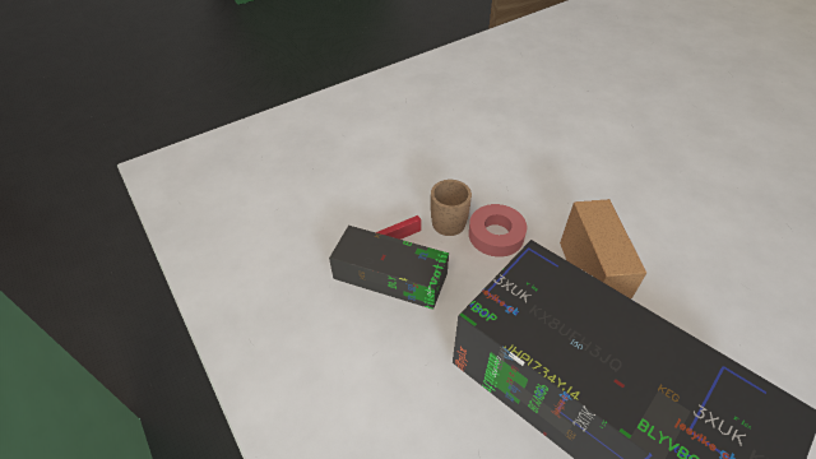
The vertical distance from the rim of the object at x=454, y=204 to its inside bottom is 1.8 inches.
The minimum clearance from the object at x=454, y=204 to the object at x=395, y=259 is 2.0 inches.
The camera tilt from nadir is 41 deg.
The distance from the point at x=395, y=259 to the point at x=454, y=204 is 5.0 inches.
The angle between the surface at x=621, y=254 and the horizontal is 0 deg.
